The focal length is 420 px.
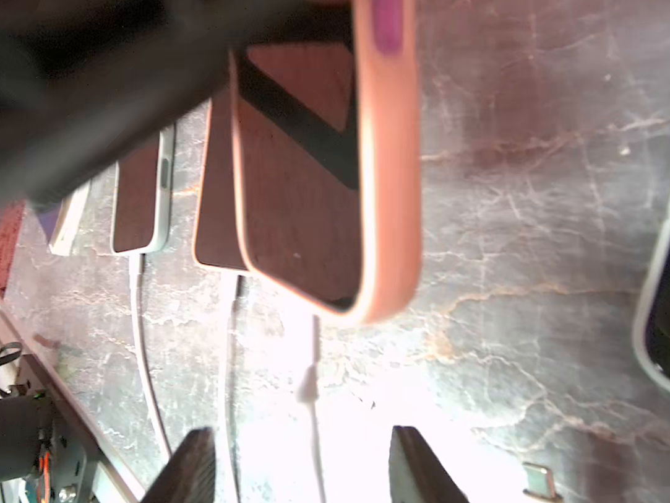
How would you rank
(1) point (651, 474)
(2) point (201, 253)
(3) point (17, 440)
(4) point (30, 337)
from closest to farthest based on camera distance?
(1) point (651, 474) < (2) point (201, 253) < (3) point (17, 440) < (4) point (30, 337)

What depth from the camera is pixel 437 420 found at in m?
0.166

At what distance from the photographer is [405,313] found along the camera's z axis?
6.98 inches

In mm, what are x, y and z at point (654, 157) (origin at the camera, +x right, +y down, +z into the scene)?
(96, -28, 135)

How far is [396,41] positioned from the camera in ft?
0.197

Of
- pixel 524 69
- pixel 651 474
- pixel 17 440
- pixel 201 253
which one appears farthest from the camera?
pixel 17 440

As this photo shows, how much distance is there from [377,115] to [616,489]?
0.133 m

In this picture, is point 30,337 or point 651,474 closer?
point 651,474

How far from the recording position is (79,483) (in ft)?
1.024

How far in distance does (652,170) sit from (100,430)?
37.1 cm

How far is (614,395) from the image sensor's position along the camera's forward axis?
0.447 ft

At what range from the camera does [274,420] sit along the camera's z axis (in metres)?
0.215

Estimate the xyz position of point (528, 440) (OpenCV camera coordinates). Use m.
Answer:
(0.062, 0.057, 0.149)

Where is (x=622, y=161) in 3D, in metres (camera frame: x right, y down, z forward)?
(0.090, -0.027, 0.140)

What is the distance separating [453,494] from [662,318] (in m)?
0.086

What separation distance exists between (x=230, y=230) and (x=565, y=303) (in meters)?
0.171

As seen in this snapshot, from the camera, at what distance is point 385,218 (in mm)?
63

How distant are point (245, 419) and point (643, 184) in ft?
0.649

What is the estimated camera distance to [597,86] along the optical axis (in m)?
0.145

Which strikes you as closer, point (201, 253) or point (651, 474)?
point (651, 474)

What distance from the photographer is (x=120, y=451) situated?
0.300 m

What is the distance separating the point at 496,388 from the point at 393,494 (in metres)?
0.068

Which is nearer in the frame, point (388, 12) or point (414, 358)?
point (388, 12)
